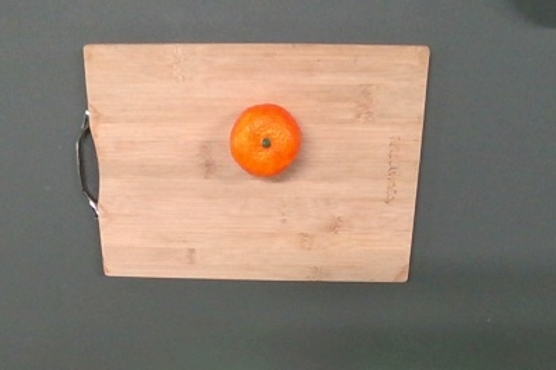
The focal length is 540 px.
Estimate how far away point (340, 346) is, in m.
0.62
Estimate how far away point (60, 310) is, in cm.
62.0
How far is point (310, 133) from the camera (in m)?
0.53
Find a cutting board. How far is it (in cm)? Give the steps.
Pixel: (182, 212)
Endpoints: (98, 163), (418, 163)
Size in the image = 418 - 98 = 320 px
Actual size: about 32.3 cm
Distance = focal length * actual size / size in the image = 540 * 32.3 / 320 = 54.5 cm
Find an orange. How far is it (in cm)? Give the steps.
Pixel: (266, 134)
Endpoints: (240, 115), (290, 164)
Size in the image = sqrt((290 - 240)^2 + (164 - 115)^2) = 70 px
Actual size: about 6.3 cm
Distance = focal length * actual size / size in the image = 540 * 6.3 / 70 = 48.6 cm
